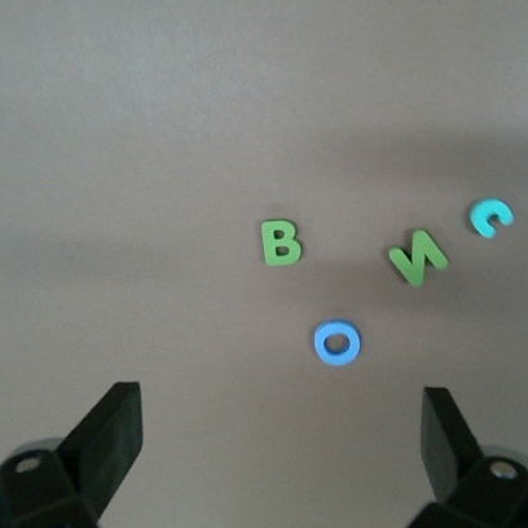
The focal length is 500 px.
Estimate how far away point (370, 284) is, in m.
0.367
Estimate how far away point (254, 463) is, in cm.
40.0
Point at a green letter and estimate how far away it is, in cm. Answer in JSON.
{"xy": [426, 250], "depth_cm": 35.2}
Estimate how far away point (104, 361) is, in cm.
38.5
